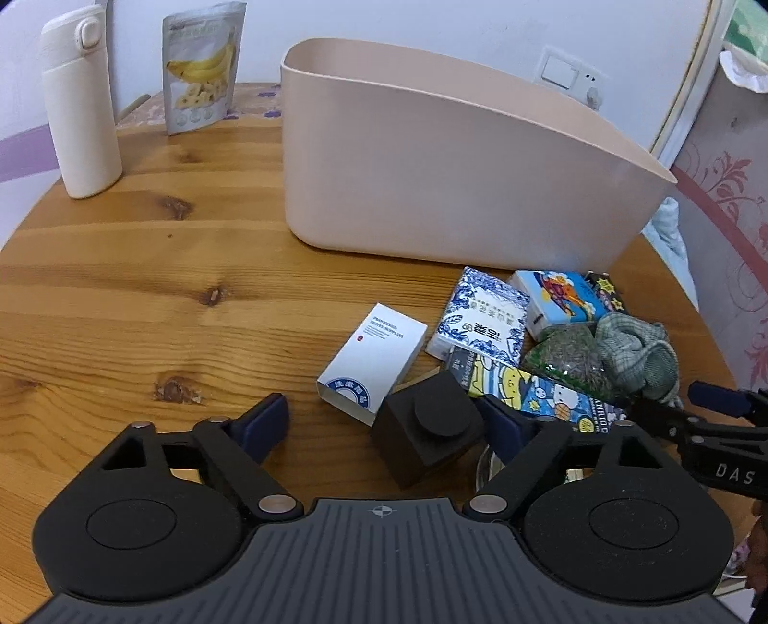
Q1. check: width of the white carton located at column 377, row 356 < 2 cm? Write 1 for yes and 0 for no.
A1. 0

Q2. I need the actual distance from the small black cube located at column 425, row 425 to the banana-chip pouch located at column 201, row 40, not the on-screen one. Report lengths in cm.
A2. 42.9 cm.

Q3. How far away from the viewer does the white carton located at column 377, row 356 sit in cm?
A3. 17.4 cm.

